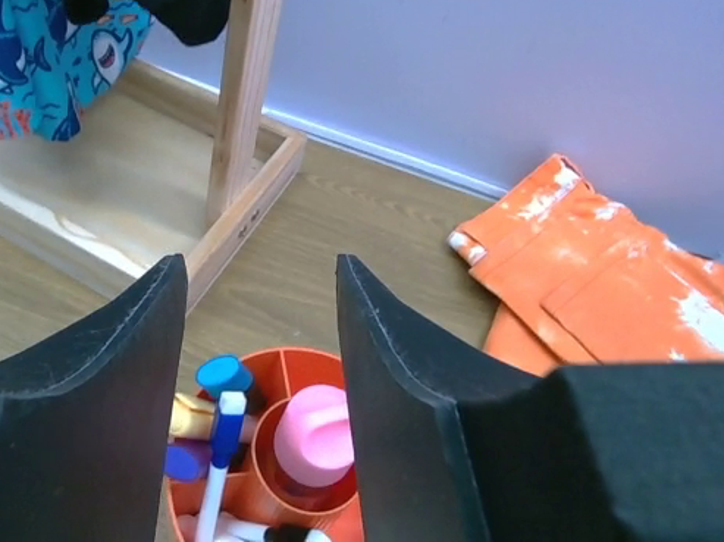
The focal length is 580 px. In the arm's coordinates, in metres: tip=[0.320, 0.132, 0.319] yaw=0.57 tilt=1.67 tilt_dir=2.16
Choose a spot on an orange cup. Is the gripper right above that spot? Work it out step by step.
Orange cup: pixel (254, 498)
Where the gripper would land: (206, 522)
Error right in the picture ≈ 0.024 m
Error up in the picture ≈ 0.011 m
Picture right, in the arm's axes = (cos(yaw), sin(yaw)) = (cos(0.57), sin(0.57)) = (0.842, 0.540)
Picture up, in the arm's axes = (-sin(yaw), cos(yaw)) = (-0.540, 0.842)
Move = error right * picture right + error up * picture up = 0.024 * (0.842, 0.540) + 0.011 * (-0.540, 0.842) = (0.014, 0.022) m
Goal = tip + move = (0.320, 0.132) + (0.014, 0.022) = (0.334, 0.154) m
Length of the move = sqrt(0.014^2 + 0.022^2) = 0.026 m
Lined up (within 0.02 m)? 0.026 >= 0.02, so no
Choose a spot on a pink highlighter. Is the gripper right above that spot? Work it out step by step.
Pink highlighter: pixel (313, 445)
Where the gripper would land: (206, 522)
Error right in the picture ≈ 0.045 m
Error up in the picture ≈ 0.018 m
Picture right, in the arm's axes = (cos(yaw), sin(yaw)) = (cos(0.57), sin(0.57)) = (0.842, 0.540)
Picture up, in the arm's axes = (-sin(yaw), cos(yaw)) = (-0.540, 0.842)
Move = error right * picture right + error up * picture up = 0.045 * (0.842, 0.540) + 0.018 * (-0.540, 0.842) = (0.028, 0.039) m
Goal = tip + move = (0.320, 0.132) + (0.028, 0.039) = (0.348, 0.171) m
Length of the move = sqrt(0.028^2 + 0.039^2) = 0.048 m
Lined up (within 0.02 m)? 0.048 >= 0.02, so no
